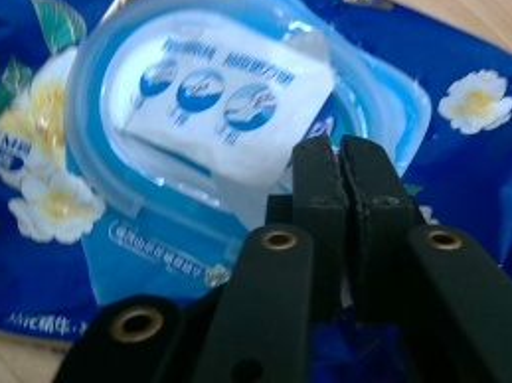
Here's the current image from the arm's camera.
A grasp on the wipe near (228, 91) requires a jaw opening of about 62 mm.
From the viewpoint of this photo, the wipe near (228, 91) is 127 mm away.
